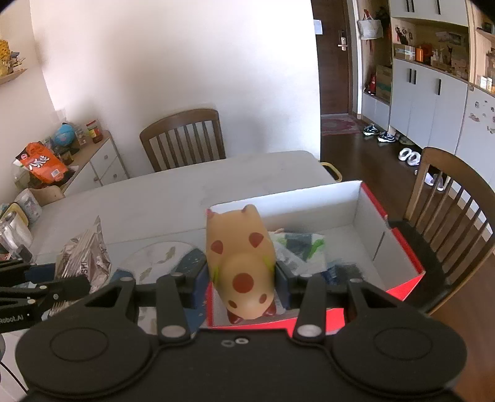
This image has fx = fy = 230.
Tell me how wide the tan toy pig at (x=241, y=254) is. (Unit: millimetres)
39 mm
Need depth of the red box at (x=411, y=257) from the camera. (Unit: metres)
0.248 m
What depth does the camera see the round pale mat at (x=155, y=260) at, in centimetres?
46.1 cm
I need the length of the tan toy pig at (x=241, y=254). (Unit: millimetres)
68 mm
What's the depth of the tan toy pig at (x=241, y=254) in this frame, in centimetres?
12.5 cm
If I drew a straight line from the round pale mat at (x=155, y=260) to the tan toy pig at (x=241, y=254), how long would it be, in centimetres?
39.1 cm
